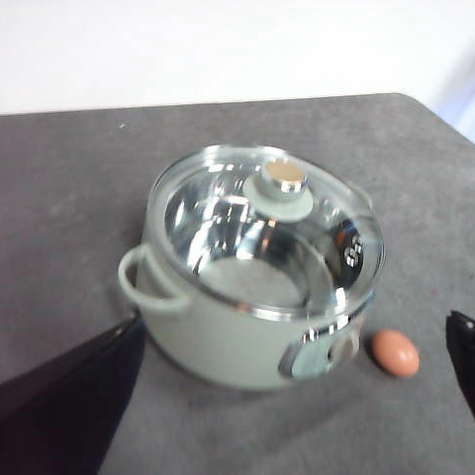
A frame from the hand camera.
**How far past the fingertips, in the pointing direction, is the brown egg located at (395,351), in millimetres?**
Roughly 316 millimetres ahead of the tips.

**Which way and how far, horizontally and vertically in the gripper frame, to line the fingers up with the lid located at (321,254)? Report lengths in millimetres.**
Go 31 millimetres right and 139 millimetres down.

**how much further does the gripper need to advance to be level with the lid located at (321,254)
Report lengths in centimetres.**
39.1 centimetres from the fingertips.

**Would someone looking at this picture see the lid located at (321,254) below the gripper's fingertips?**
No.

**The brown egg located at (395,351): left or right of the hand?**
right

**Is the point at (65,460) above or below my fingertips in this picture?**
The point at (65,460) appears below the fingertips in the picture.

